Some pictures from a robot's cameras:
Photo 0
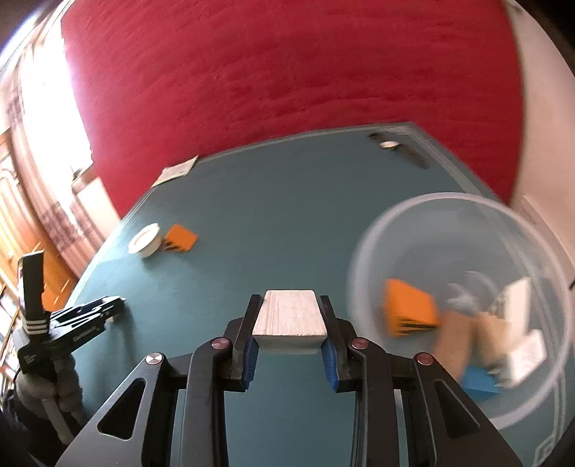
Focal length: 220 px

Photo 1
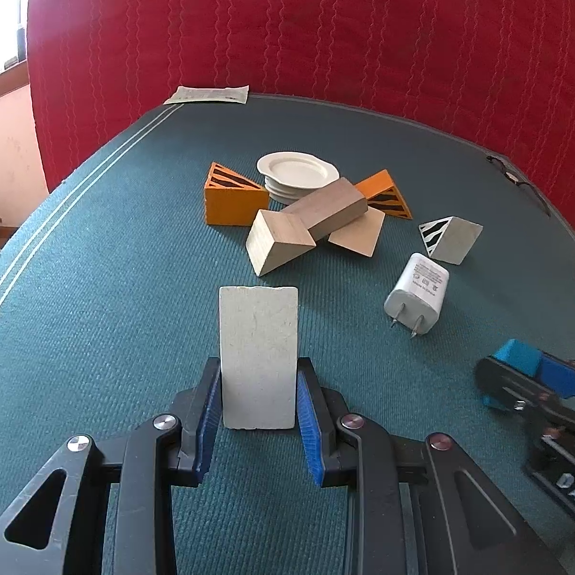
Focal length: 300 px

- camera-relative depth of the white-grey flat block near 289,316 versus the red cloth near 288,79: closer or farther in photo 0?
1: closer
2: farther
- 1
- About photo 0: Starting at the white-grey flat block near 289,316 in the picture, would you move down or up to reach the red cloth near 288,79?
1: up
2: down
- 1
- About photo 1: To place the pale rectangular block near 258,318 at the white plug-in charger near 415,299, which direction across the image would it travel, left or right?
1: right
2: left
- 1
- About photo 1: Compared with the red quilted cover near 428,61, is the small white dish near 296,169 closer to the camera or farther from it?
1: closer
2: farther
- 1
